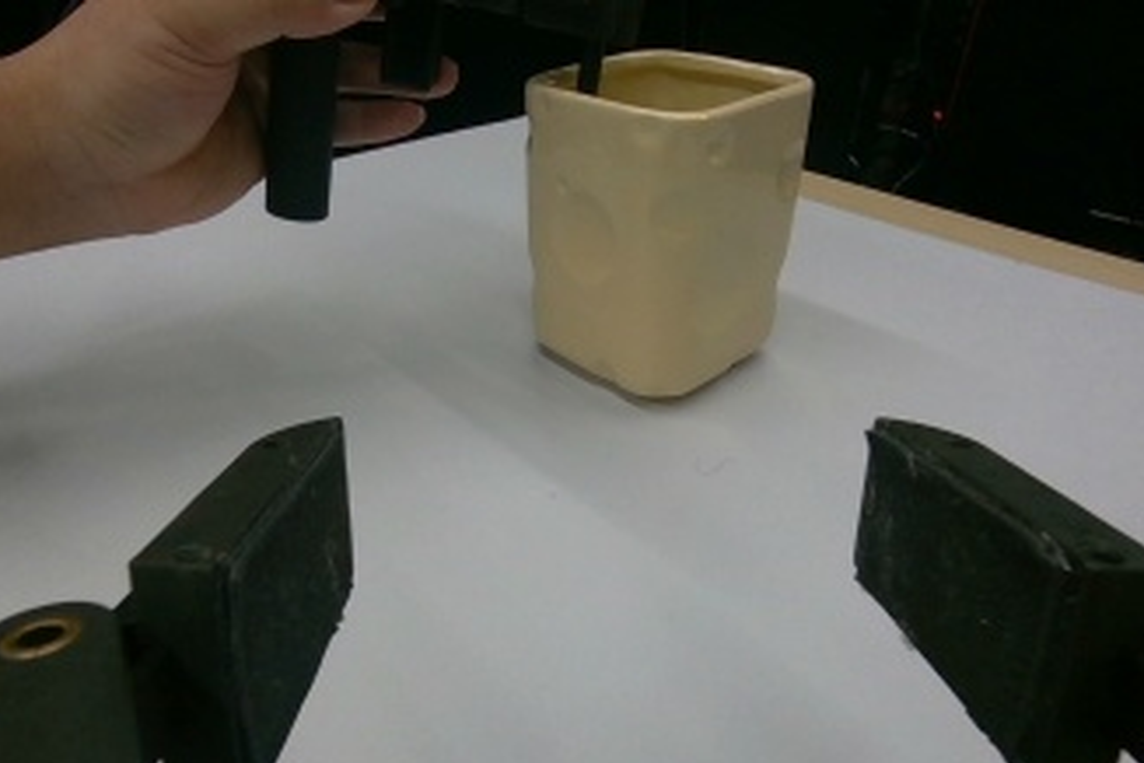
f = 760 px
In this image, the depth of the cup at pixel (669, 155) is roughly 23.2 centimeters.
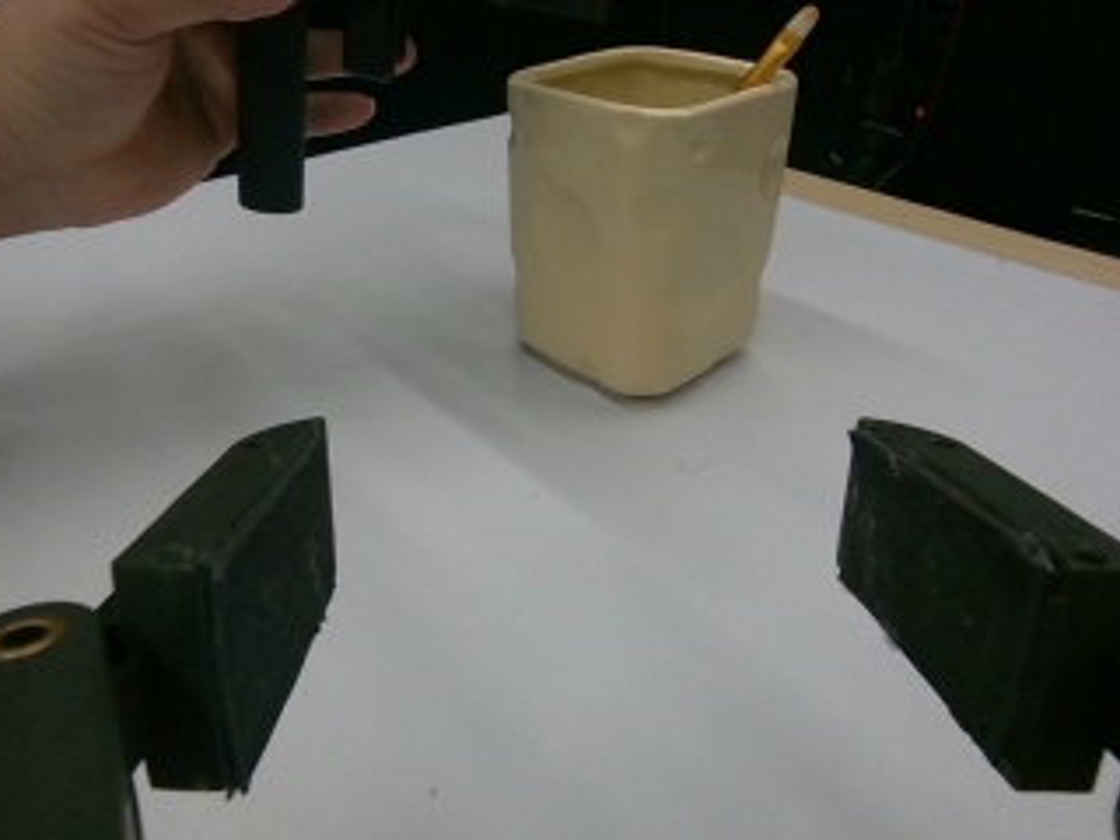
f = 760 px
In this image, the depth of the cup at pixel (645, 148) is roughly 23.0 centimeters.
